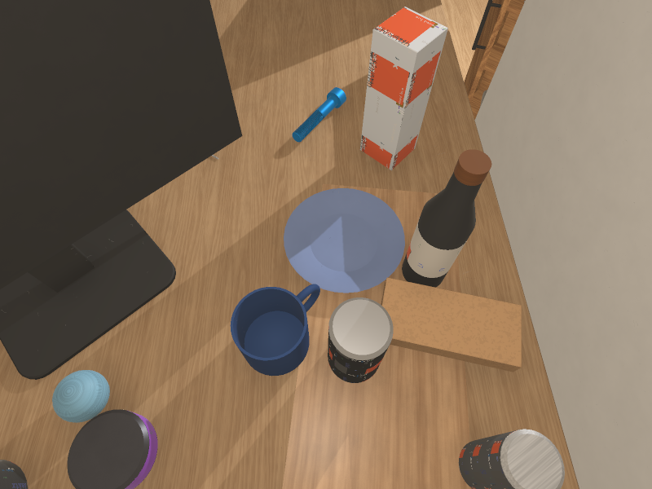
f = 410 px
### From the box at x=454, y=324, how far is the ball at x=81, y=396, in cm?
43.8

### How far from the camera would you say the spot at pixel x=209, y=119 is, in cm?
52.9

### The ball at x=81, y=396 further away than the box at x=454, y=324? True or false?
False.

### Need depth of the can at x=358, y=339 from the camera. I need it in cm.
40.9

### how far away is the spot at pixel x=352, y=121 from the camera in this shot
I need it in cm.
72.6

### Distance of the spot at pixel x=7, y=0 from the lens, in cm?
31.1

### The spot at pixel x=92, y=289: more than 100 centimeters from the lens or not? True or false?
False.

